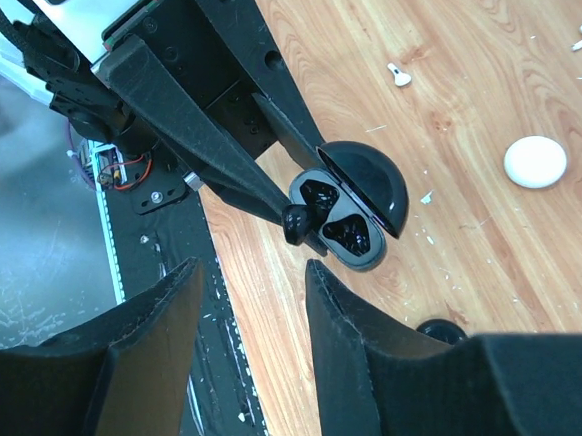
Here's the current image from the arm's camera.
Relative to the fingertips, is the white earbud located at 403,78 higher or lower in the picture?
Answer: higher
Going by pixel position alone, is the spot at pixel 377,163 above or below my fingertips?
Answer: above
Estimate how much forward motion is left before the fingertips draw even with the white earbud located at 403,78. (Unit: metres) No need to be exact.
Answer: ~0.31 m
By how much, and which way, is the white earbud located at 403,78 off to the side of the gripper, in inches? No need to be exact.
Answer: 6 in to the right
